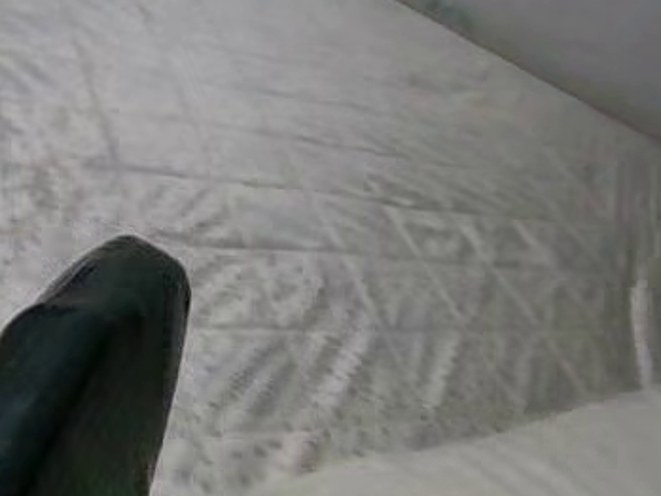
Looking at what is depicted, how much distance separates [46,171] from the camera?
68.5cm

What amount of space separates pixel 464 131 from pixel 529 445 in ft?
2.241

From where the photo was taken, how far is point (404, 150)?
3.174 ft

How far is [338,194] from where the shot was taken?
834 mm

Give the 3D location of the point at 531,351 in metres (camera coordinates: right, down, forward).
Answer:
(0.198, 0.102, 0.750)

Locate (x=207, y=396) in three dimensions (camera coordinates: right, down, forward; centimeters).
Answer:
(-8.7, 10.7, 55.9)

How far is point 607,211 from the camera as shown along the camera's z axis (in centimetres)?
106.0

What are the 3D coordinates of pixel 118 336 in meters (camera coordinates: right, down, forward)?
(-0.020, 0.008, 0.075)

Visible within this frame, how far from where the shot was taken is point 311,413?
58.3 cm

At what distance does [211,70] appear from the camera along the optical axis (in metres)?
0.938

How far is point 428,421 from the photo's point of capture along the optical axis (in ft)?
2.049

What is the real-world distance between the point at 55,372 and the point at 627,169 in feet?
4.099

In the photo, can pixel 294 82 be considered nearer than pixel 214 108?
No

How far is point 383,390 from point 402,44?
0.775m

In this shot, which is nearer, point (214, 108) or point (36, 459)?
point (36, 459)

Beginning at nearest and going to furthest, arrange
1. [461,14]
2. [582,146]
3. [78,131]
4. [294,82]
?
[78,131] < [294,82] < [582,146] < [461,14]

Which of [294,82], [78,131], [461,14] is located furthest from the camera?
[461,14]

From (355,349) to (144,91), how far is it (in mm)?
387

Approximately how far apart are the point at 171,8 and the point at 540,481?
0.818 metres

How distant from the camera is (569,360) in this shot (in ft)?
2.506

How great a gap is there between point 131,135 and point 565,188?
1.964 ft

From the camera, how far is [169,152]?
0.775 metres

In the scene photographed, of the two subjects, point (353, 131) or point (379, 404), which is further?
point (353, 131)
